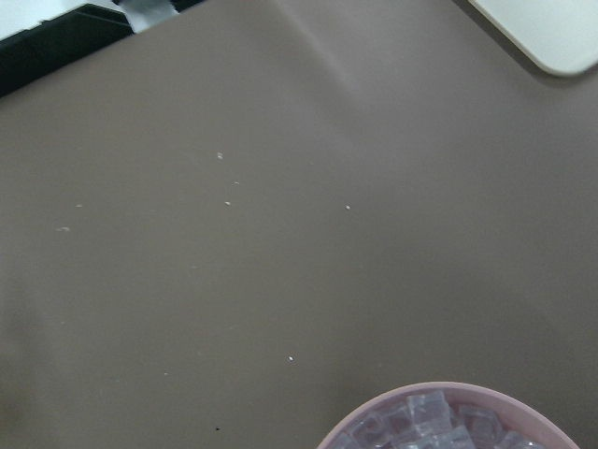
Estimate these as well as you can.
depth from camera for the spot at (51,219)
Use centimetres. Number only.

43.1

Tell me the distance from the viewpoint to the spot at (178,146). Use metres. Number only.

0.454

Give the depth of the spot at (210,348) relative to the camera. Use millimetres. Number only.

381

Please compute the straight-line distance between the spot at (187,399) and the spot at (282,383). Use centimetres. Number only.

8.2

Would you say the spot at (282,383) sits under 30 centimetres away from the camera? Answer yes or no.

No

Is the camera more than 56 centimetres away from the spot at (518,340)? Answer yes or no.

No

